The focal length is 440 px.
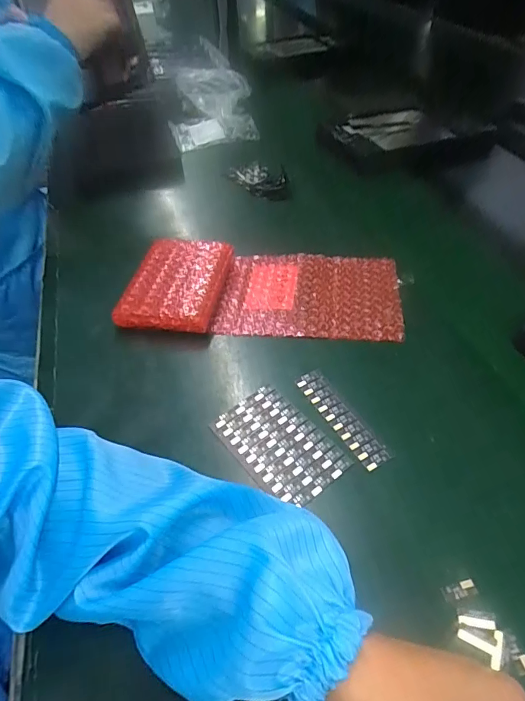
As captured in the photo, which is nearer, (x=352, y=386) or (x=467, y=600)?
(x=467, y=600)

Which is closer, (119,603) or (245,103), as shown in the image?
(119,603)

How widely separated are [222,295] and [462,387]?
0.795 ft

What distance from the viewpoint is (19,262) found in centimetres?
71.4

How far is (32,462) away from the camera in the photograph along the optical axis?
0.23 m

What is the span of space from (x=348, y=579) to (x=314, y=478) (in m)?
0.10

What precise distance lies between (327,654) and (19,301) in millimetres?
736

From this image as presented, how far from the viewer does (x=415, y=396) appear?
35.8 centimetres

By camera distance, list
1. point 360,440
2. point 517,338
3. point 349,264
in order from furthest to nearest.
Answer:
point 349,264 > point 517,338 > point 360,440

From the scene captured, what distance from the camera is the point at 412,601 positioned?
260 mm

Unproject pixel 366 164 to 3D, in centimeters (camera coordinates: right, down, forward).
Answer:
(14.9, -26.5, 62.2)

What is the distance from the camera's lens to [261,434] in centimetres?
34.5

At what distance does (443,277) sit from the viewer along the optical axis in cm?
47.8

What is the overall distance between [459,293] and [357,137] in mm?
350

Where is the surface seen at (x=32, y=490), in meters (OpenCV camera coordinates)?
(-0.127, 0.077, 0.240)

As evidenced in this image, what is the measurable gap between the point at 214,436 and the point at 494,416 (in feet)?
0.73

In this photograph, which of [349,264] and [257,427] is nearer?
[257,427]

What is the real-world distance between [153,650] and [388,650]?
11.6 centimetres

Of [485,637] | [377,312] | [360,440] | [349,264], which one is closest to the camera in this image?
[485,637]

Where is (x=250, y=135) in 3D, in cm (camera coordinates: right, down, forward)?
(-2.1, -36.8, 74.4)

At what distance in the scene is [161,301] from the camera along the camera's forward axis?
0.42 meters

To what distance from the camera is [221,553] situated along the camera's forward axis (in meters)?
0.20

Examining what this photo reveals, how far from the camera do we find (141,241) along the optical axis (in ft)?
1.94
